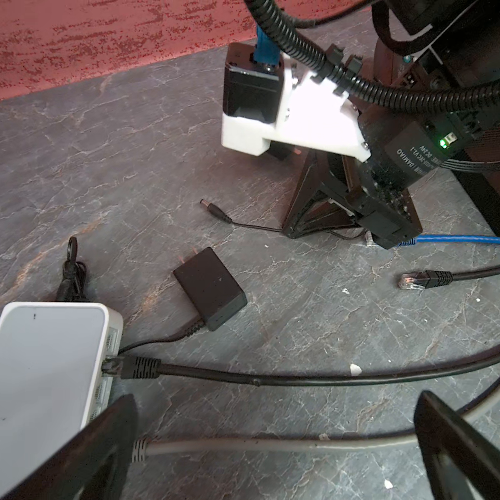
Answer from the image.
| the black power adapter at [210, 285] left or right of hand | left |
| the black power adapter at [210, 285] camera distance | 8.4 in |
